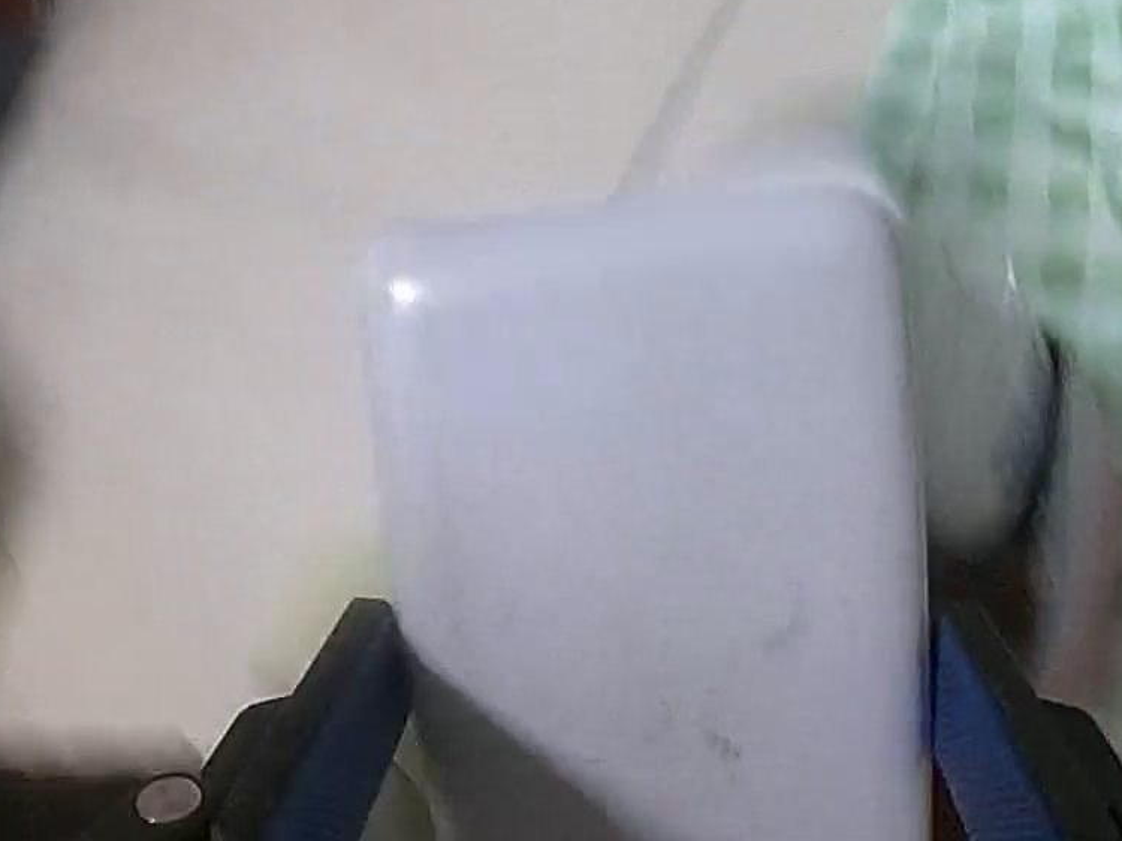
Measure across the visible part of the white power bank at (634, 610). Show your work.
Physical size ≈ 6.0 cm
Endpoints: (401, 632), (925, 583)
Size in the image = √((925 − 401)² + (632 − 583)²) = 526 px
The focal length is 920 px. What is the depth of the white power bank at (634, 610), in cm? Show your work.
Depth = focal length × physical size / size in the image = 920 × 6.0 / 526 = 10.5 cm
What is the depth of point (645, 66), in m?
0.43
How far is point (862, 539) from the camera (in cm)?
9.7
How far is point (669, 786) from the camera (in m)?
0.10
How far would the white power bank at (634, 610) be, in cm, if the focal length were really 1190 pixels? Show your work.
Depth = focal length × physical size / size in the image = 1190 × 6.0 / 526 = 13.6 cm
